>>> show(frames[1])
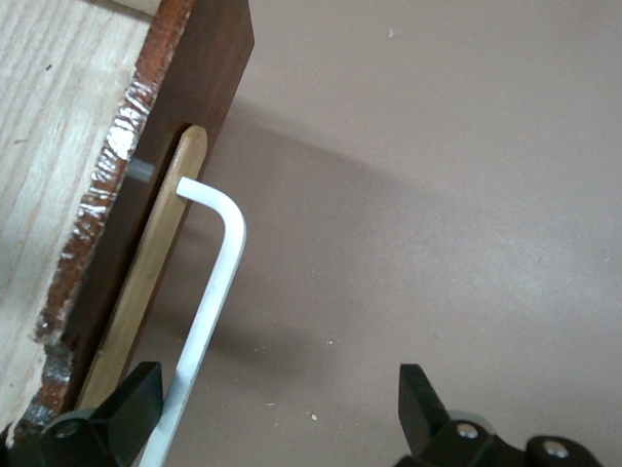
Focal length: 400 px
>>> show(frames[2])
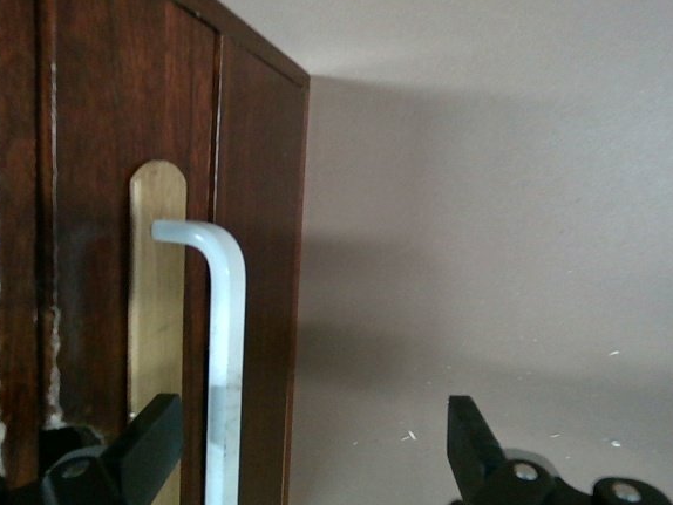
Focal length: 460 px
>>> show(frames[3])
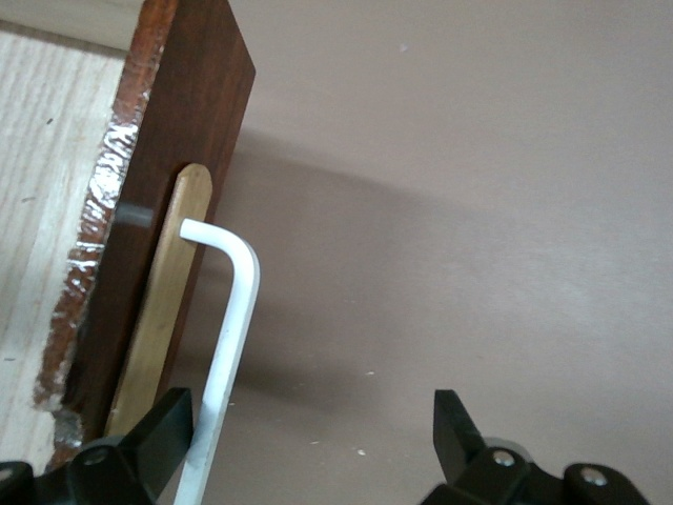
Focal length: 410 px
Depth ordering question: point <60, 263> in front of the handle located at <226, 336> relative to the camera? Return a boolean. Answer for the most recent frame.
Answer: false
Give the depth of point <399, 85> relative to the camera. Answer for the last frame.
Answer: I'd say 29.4 centimeters.
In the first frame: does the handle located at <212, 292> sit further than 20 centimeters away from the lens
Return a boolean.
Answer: false
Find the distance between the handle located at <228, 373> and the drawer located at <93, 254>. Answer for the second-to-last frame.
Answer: Somewhere around 6.0 centimeters.
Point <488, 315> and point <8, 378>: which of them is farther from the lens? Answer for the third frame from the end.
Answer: Point <488, 315>, it's more distant.
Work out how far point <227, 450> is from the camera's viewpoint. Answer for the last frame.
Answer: It's about 28.4 centimeters away.
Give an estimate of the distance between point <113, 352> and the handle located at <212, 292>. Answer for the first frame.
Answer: My estimate is 3.7 centimeters.
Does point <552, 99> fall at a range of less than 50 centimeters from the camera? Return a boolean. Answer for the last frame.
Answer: true
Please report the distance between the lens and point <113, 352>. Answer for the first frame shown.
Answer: Roughly 12.7 centimeters from the viewpoint.
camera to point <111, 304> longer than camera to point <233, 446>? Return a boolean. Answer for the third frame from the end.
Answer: false
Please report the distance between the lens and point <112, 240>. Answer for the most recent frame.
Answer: 10.3 centimeters from the camera.
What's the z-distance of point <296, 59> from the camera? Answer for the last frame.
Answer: I'd estimate 30.1 centimeters.
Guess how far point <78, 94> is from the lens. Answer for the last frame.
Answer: Maybe 18.0 centimeters.
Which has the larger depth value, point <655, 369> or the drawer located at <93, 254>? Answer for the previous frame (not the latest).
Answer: Point <655, 369>, by depth.
